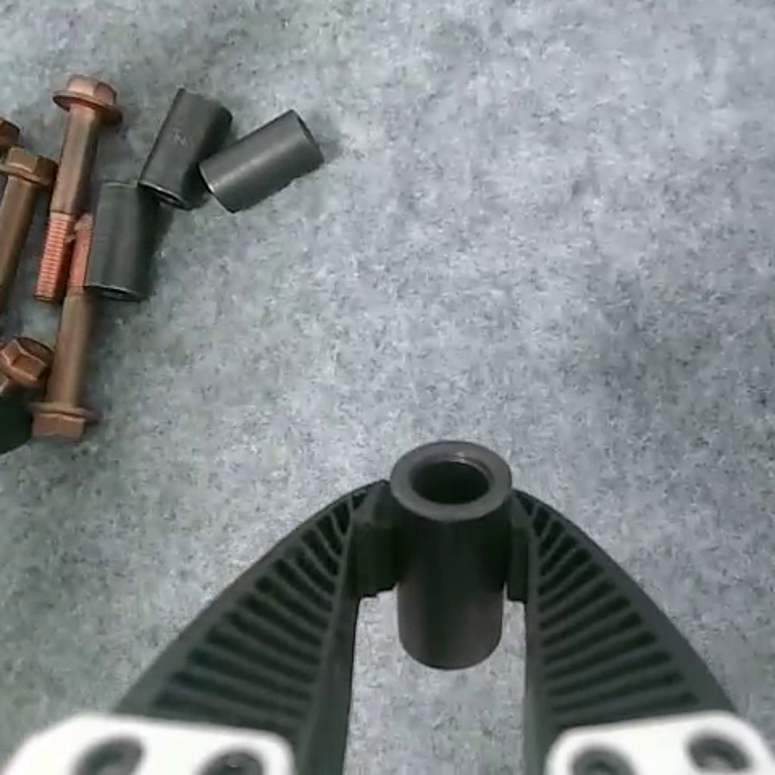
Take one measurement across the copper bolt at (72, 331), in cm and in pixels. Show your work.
Physical size ~ 7.2 cm
Edge pixels: (62, 438), (84, 217)
Size in pixels = sqrt((84 - 62)**2 + (438 - 217)**2) = 222 px
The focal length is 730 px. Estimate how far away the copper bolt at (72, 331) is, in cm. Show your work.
Depth = focal length * physical size / size in pixels = 730 * 7.2 / 222 = 23.7 cm
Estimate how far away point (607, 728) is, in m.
0.08
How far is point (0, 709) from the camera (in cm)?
22.3
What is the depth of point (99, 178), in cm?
24.8
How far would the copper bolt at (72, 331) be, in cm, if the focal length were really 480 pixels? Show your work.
Depth = focal length * physical size / size in pixels = 480 * 7.2 / 222 = 15.6 cm
